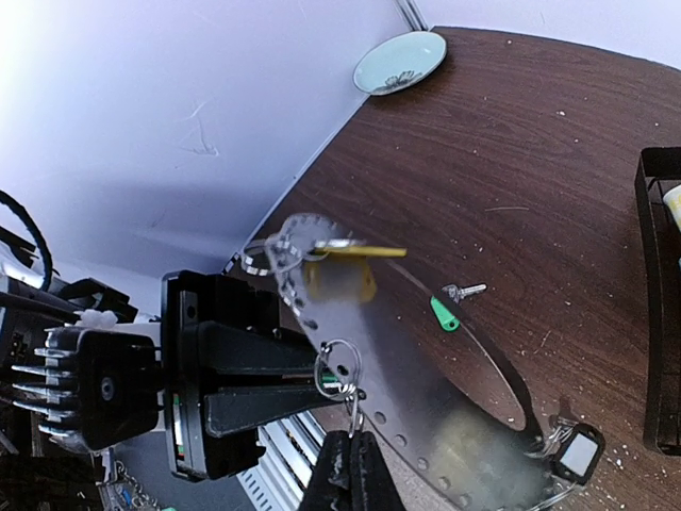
Ranking the point at (626, 91) and the point at (568, 309) by depth, the farther comes out as the point at (626, 91).
From the viewpoint of this photo, the point at (465, 195) is 449 mm away.
The camera sees the point at (538, 213) at a depth of 382 mm.
From the viewpoint of this photo, the point at (301, 465) is 396 mm away.
By my estimate, the point at (431, 217) is 461 mm from the camera.
The image puts the point at (532, 109) at a depth of 446 mm.
